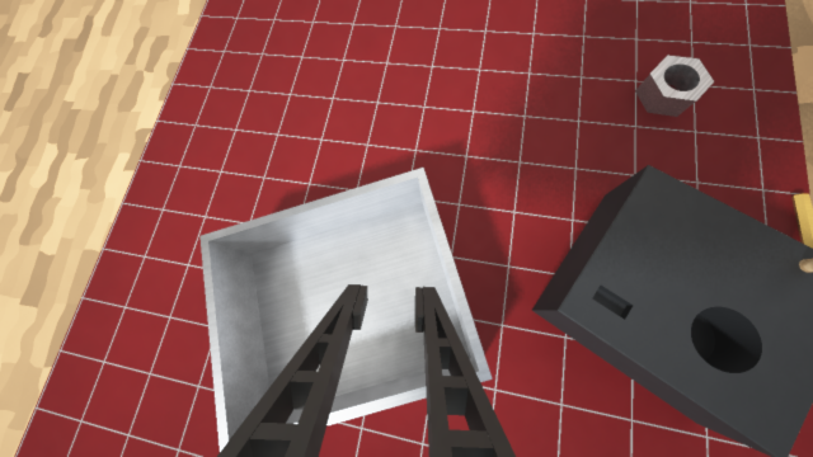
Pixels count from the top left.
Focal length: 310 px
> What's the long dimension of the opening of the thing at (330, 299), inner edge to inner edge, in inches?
4
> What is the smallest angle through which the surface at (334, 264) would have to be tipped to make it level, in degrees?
0
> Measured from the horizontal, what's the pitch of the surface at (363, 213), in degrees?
88
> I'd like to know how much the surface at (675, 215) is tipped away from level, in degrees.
0
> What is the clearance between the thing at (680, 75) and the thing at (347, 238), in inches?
5
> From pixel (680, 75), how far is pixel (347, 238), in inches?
8
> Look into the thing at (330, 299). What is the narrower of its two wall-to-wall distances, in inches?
3
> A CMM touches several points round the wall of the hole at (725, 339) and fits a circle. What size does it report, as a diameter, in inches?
1
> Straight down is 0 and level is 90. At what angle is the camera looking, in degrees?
16
